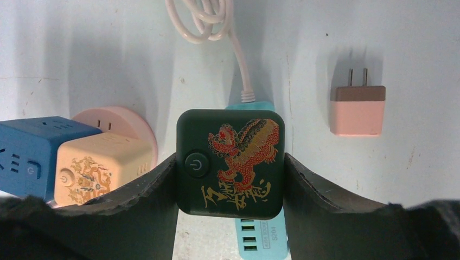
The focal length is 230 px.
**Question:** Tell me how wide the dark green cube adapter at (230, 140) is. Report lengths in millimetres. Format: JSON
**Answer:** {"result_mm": 54}

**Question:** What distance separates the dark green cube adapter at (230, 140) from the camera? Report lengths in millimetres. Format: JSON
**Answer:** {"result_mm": 116}

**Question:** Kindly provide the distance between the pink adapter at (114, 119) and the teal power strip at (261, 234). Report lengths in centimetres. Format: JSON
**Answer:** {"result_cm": 18.6}

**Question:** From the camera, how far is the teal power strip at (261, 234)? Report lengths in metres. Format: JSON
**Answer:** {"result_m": 0.227}

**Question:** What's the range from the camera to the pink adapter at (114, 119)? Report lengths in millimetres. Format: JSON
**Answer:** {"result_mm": 236}

